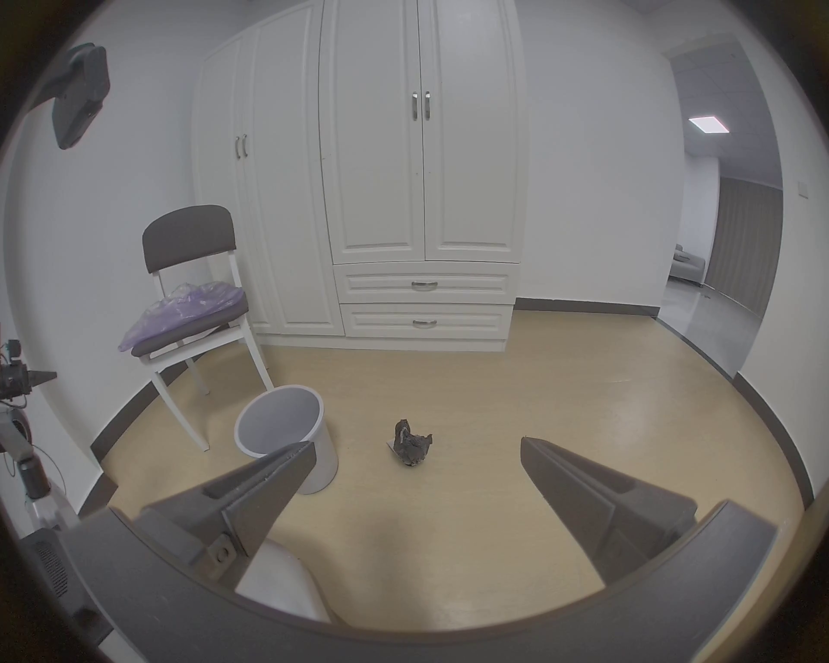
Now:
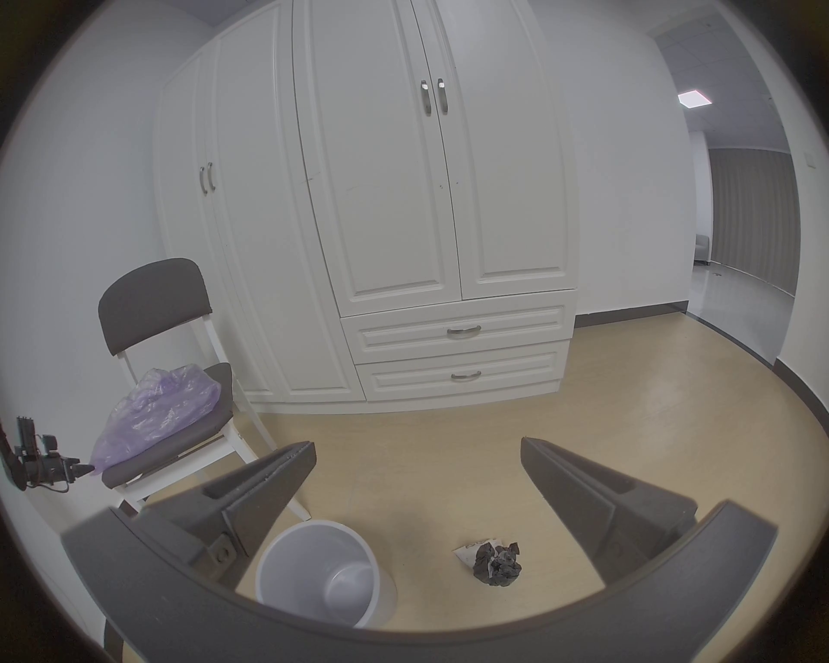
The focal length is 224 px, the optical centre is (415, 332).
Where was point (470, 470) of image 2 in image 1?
[415, 392]
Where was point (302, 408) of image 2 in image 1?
[293, 341]
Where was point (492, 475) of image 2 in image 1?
[431, 397]
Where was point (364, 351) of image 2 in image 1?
[348, 293]
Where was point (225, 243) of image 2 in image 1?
[251, 199]
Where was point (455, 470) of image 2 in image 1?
[403, 391]
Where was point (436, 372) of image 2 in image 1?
[401, 317]
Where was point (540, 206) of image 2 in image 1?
[493, 194]
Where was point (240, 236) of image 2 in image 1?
[264, 195]
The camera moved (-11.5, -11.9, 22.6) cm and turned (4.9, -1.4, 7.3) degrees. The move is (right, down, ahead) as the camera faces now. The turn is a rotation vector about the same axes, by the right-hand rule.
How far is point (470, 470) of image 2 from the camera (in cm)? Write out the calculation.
In image 1: (415, 392)
Lens distortion: too large to triangulate
Depth ≈ 61.3 cm
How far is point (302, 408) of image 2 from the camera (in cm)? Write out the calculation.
In image 1: (293, 341)
Lens distortion: too large to triangulate
Depth ≈ 93.5 cm
